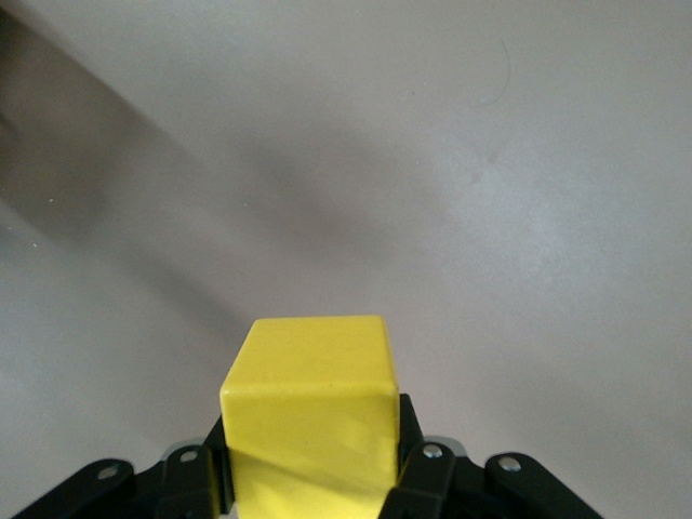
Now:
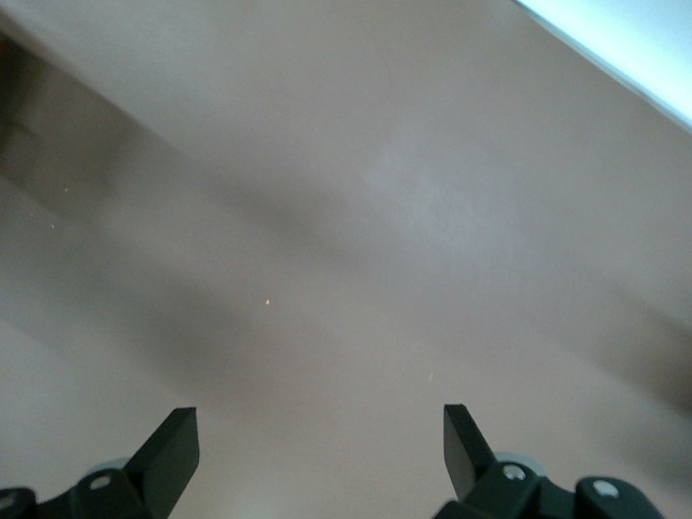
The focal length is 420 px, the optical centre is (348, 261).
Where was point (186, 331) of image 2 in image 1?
[199, 388]
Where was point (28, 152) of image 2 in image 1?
[3, 147]
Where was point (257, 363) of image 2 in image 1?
hidden
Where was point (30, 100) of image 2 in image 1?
[3, 76]
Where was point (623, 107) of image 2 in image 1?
out of view
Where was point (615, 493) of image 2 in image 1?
on the gripper
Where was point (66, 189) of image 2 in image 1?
[51, 199]
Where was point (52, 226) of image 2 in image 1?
[35, 244]
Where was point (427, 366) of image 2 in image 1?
hidden
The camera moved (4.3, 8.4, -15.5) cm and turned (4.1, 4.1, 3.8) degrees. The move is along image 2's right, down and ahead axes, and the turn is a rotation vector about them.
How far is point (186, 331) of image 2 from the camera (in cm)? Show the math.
Match in image 1: (199, 388)
Lens distortion: small
Without the rotation = (199, 388) rotated by (-4.1, -4.1, -3.8) degrees = (170, 437)
Disparity in y = 437 - 331 = 106 px
Pixels from centre = 437 - 261 = 176 px
Depth = (focal length · move down - pixels from centre · move ahead) / disparity = (420 · 8.4 - 176 · (-15.5)) / 106 = (3528 - (-2728)) / 106 = 6256 / 106 = 59.0 cm
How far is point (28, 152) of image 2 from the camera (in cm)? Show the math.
Match in image 1: (3, 147)
Lens distortion: small
Without the rotation = (3, 147) rotated by (-4.1, -4.1, -3.8) degrees = (-51, 197)
Disparity in x = -51 - 28 = -79 px
Pixels from centre = -51 - 348 = -399 px
Depth = (focal length · move right - pixels from centre · move ahead) / disparity = (420 · 4.3 - (-399) · (-15.5)) / (-79) = (1806 - 6184.5) / (-79) = -4378.5 / (-79) = 55.4 cm
